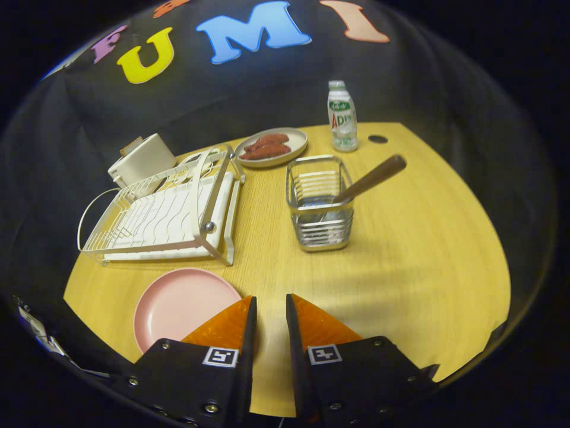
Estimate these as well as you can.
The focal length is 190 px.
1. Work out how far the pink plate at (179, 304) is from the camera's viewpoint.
roughly 216 millimetres
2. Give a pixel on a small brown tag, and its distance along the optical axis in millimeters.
no small brown tag visible
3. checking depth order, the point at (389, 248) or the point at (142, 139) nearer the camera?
the point at (389, 248)
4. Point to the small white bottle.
(342, 116)
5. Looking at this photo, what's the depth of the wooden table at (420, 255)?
roughly 202 millimetres
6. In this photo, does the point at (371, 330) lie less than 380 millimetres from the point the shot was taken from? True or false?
true
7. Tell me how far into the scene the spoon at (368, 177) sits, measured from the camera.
roughly 141 millimetres
